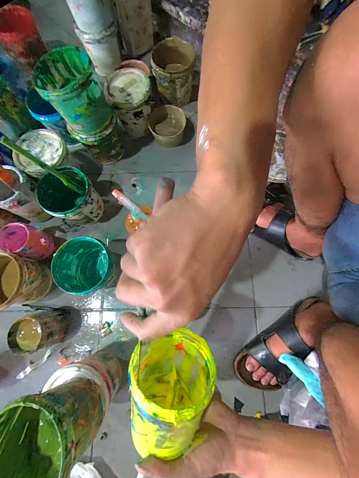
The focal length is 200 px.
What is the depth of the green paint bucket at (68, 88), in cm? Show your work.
Endpoints: (53, 48), (94, 140)
Physical size ≈ 23.1 cm
Apparent size = √((94 - 53)² + (140 - 48)²) = 101 px
Depth = focal length × physical size / apparent size = 200 × 23.1 / 101 = 45.7 cm
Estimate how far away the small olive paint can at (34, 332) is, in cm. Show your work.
Endpoints: (7, 343), (68, 320)
Physical size ≈ 15.6 cm
Apparent size = √((68 - 7)² + (343 - 320)²) = 65 px
Depth = focal length × physical size / apparent size = 200 × 15.6 / 65 = 48.0 cm
